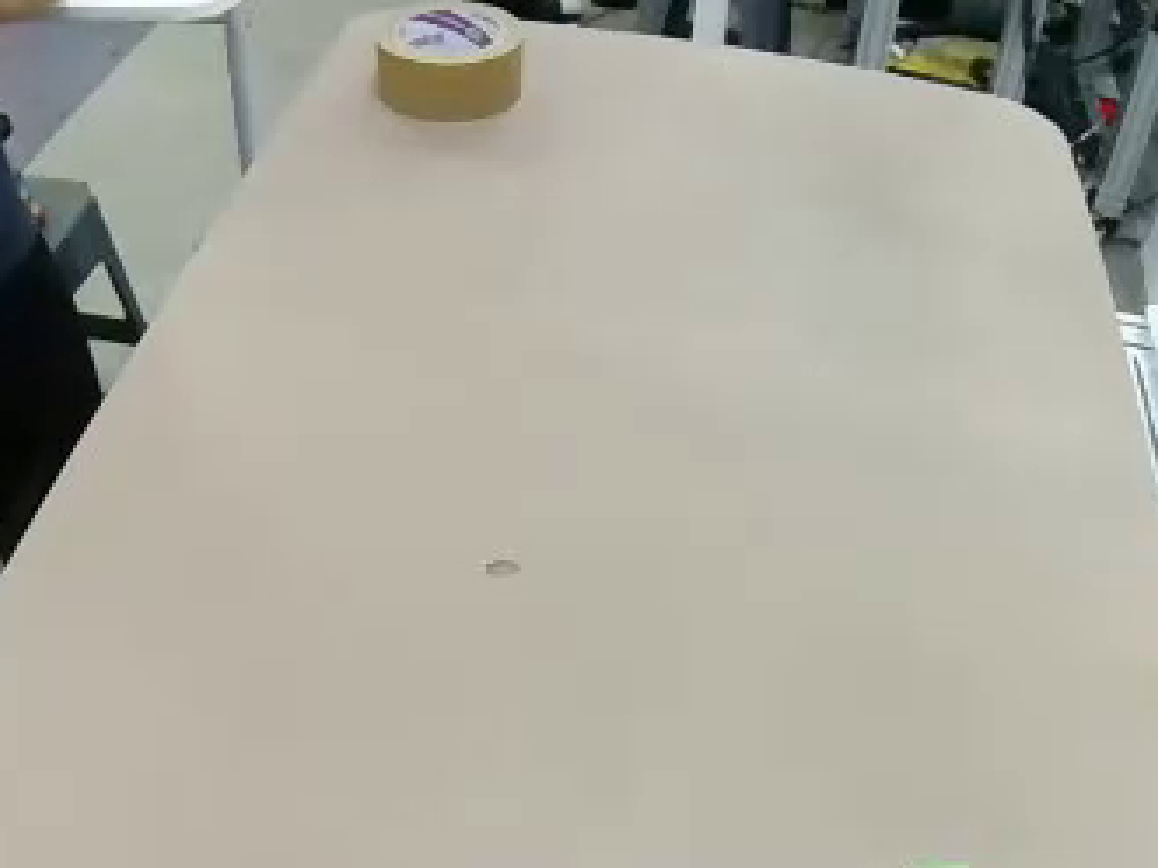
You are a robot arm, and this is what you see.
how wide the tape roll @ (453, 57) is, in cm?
10 centimeters
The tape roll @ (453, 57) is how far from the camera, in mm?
845 millimeters
